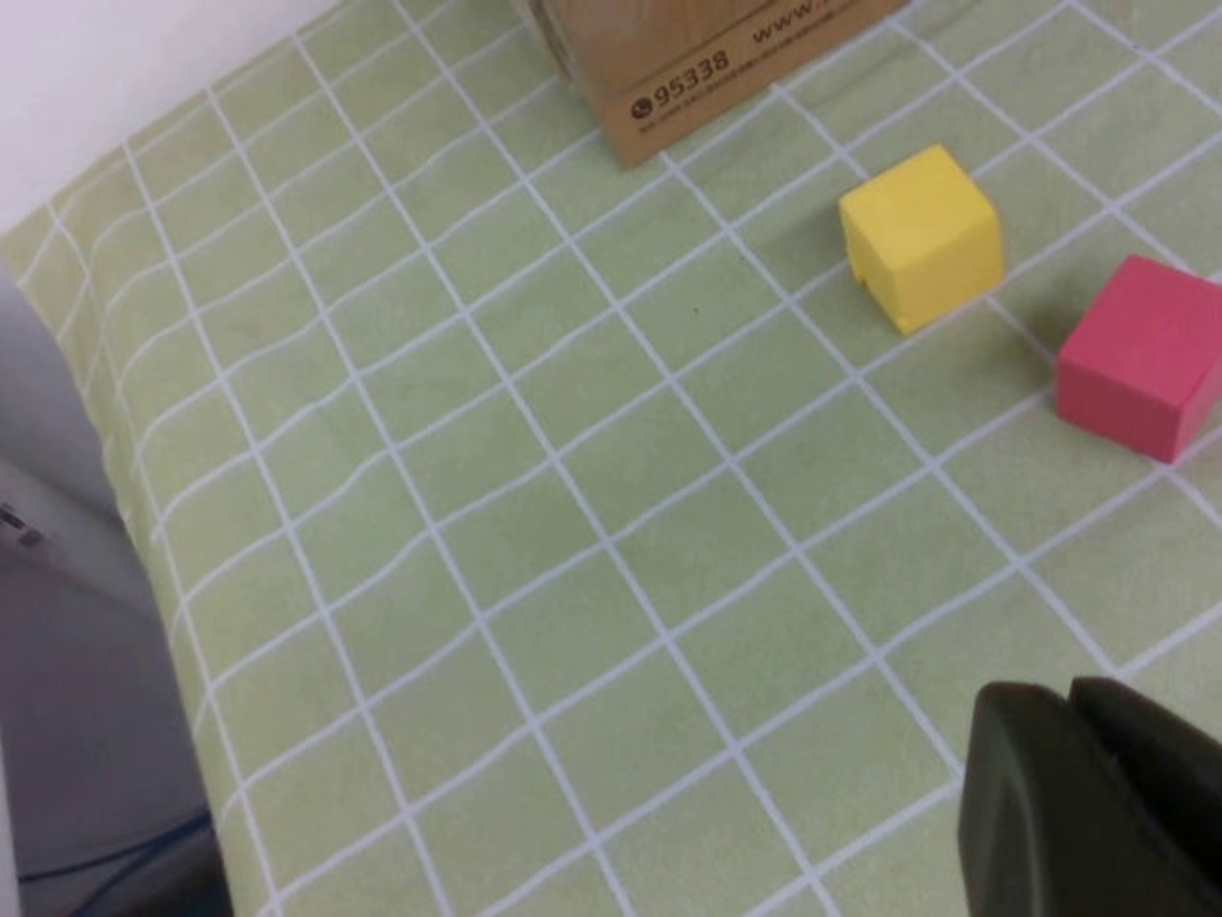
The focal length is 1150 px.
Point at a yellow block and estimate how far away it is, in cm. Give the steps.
Location: (923, 235)
Opposite edges: (854, 276), (988, 202)
Size in the image = sqrt((988 - 854)^2 + (276 - 202)^2) = 153 px
True size ≈ 4.9 cm
Depth = focal length * true size / size in the image = 1150 * 4.9 / 153 = 36.8 cm
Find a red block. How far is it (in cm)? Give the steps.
Location: (1142, 356)
Opposite edges: (1111, 438), (1184, 272)
Size in the image = sqrt((1184 - 1111)^2 + (438 - 272)^2) = 181 px
True size ≈ 4.8 cm
Depth = focal length * true size / size in the image = 1150 * 4.8 / 181 = 30.5 cm
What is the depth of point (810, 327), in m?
0.380
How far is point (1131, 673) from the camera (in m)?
0.301
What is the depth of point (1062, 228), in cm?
36.7
